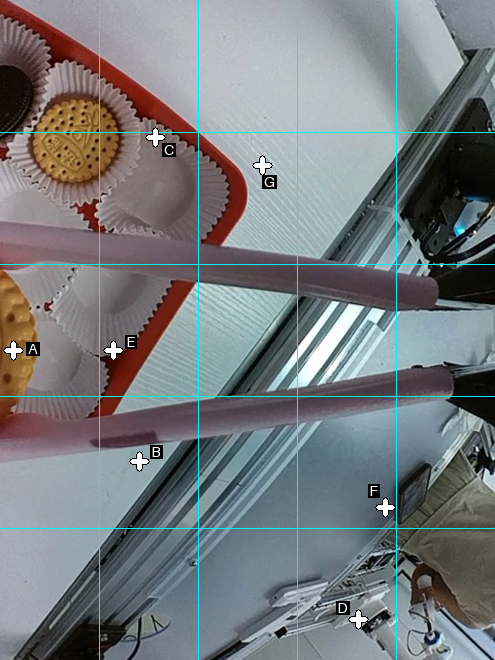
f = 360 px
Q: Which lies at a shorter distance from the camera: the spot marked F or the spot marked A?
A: spot marked A
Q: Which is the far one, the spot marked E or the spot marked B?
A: spot marked B
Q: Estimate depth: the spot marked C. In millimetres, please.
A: 171
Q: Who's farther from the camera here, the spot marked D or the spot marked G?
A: spot marked D
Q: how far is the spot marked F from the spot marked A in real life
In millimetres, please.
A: 635
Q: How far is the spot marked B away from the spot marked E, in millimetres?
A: 124
